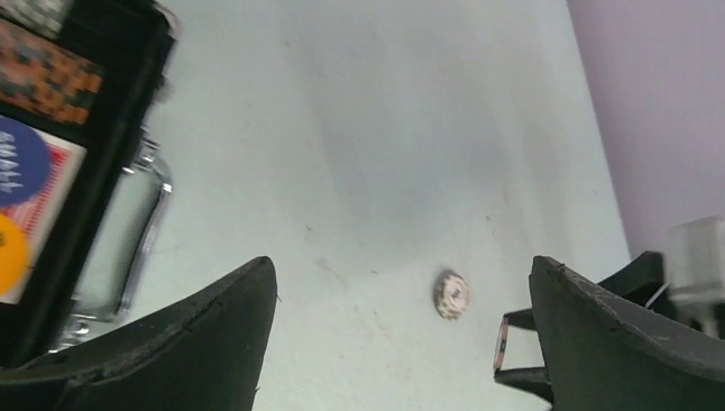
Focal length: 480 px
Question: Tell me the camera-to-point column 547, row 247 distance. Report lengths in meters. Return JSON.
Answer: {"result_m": 0.626}

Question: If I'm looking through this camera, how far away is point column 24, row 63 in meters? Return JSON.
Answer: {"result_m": 0.261}

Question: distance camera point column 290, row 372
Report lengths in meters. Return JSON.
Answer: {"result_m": 0.374}

